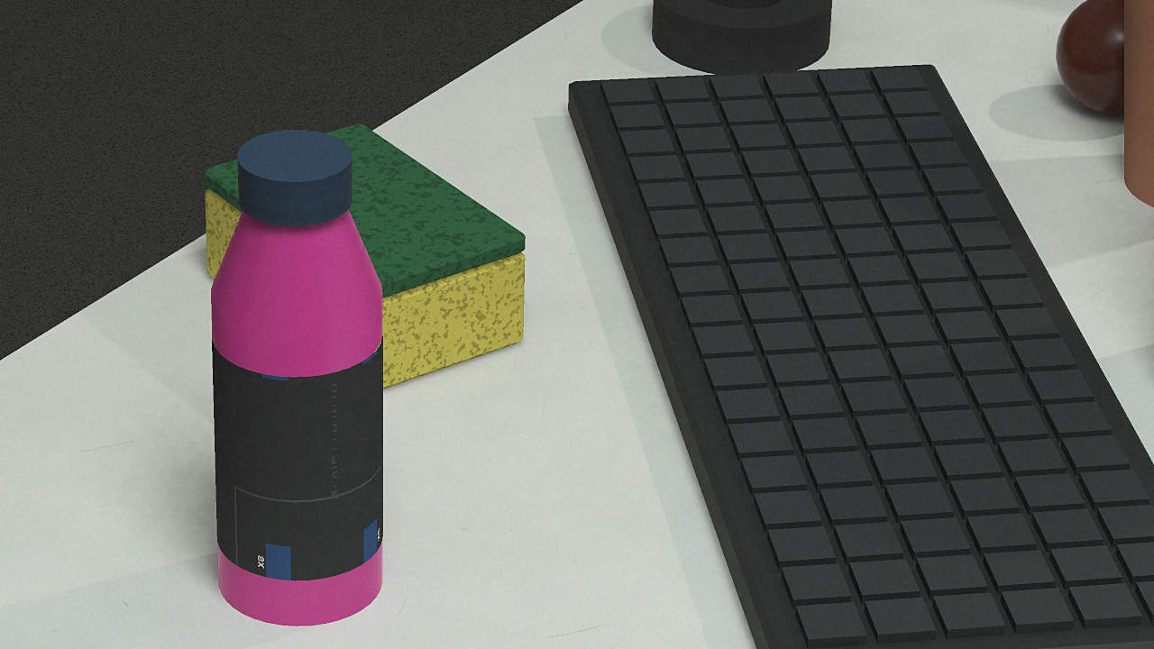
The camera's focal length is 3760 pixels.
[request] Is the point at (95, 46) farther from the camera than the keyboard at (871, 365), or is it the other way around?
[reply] Looking at the point at (95, 46) and the keyboard at (871, 365), the one further back is the point at (95, 46).
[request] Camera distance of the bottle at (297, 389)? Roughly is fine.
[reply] The camera sees the bottle at (297, 389) at a depth of 99 centimeters.
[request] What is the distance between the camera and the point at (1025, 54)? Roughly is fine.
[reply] The point at (1025, 54) sits 136 centimeters from the camera.
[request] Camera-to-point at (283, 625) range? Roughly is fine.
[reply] The distance between the lens and the point at (283, 625) is 103 centimeters.
